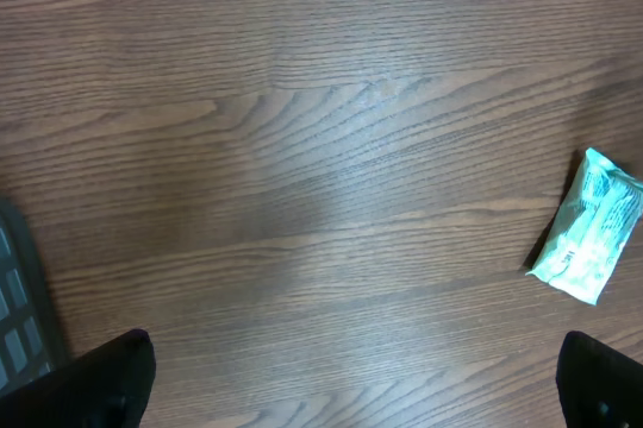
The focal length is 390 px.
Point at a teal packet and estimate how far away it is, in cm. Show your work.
Location: (606, 201)
Opposite edges: (564, 290), (623, 172)
Apparent size = sqrt((623 - 564)^2 + (290 - 172)^2) = 132 px
Physical size ≈ 12.5 cm
Depth = focal length * physical size / apparent size = 390 * 12.5 / 132 = 36.9 cm
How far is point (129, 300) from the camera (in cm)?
33.3
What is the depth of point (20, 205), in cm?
30.9
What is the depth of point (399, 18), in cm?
33.1
